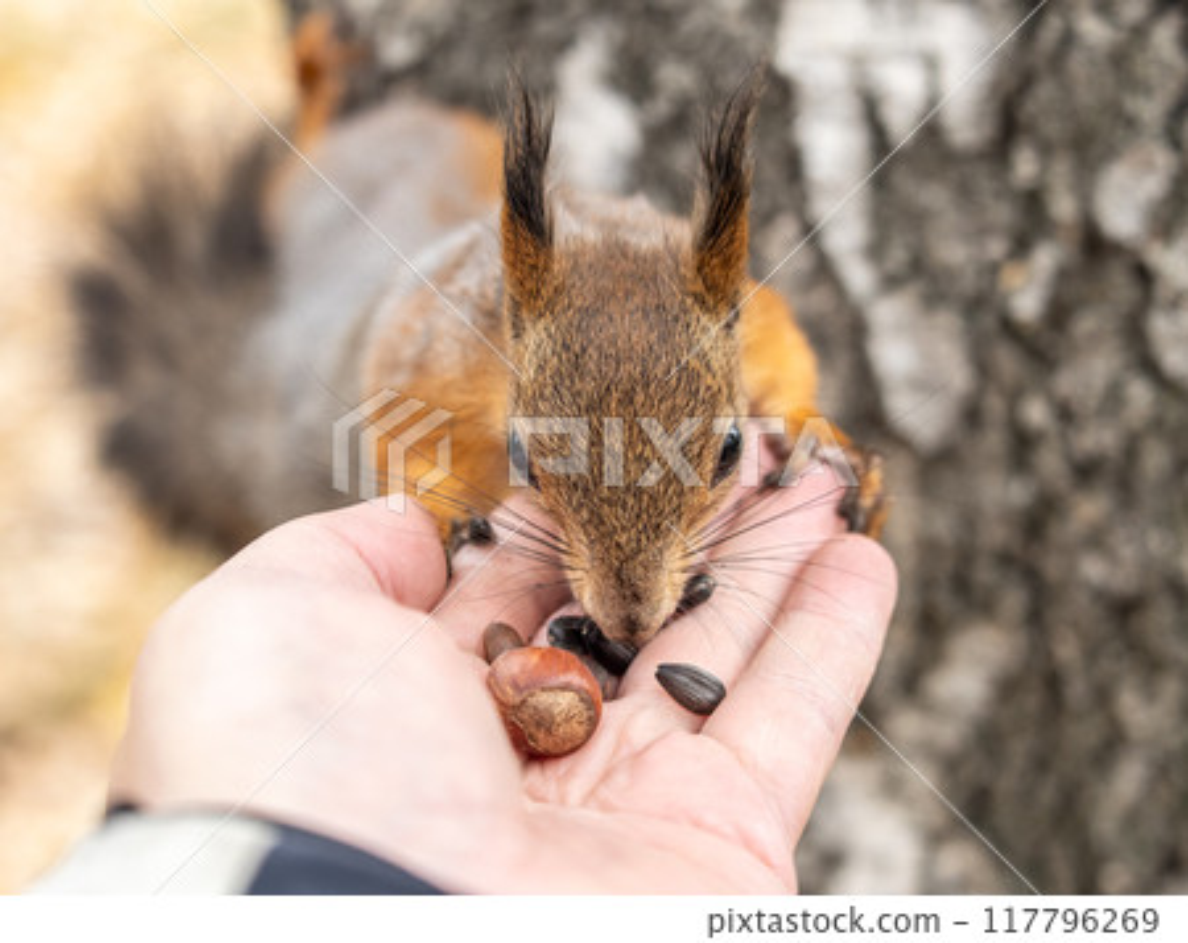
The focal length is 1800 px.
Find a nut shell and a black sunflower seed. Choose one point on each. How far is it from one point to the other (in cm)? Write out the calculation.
Nut shell: pixel (545, 698), depth ~ 27.3 cm
Black sunflower seed: pixel (690, 688), depth ~ 29.2 cm
Difference across the image ~ 2.3 cm
Depth difference = 29.2 - 27.3 = 1.9 cm
Total distance = sqrt(difference across the image**2 + depth difference**2) = sqrt(2.3**2 + 1.9**2) = 3.0 cm
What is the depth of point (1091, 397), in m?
0.351
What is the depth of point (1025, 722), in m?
0.373
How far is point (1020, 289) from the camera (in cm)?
35.6
